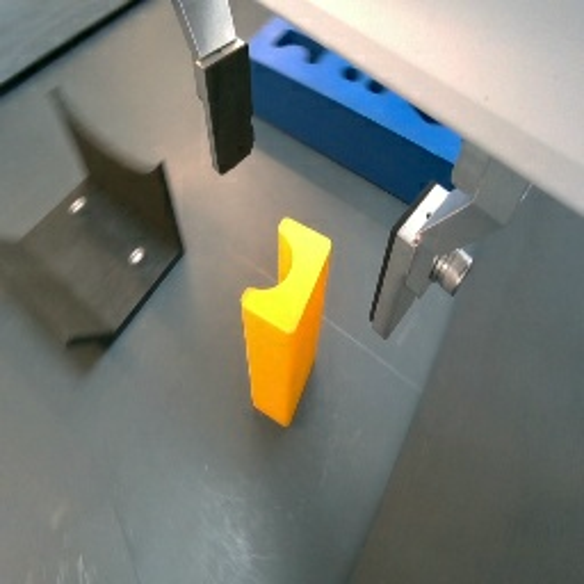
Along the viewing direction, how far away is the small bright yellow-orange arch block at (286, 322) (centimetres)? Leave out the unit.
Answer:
16.5
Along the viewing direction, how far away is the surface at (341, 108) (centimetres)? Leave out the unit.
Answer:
32.2
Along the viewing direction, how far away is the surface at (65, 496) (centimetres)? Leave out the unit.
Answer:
22.4
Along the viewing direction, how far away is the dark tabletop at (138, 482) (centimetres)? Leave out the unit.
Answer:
22.9
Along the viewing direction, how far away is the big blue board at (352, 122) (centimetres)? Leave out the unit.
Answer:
32.3
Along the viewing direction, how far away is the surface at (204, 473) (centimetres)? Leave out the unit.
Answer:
23.2
